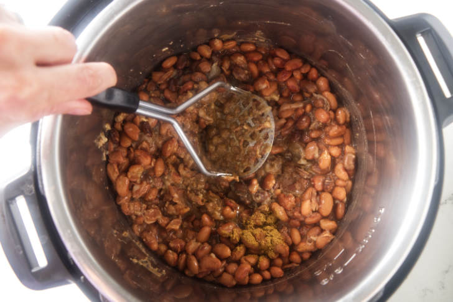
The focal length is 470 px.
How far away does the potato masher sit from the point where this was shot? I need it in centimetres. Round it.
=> 40 centimeters
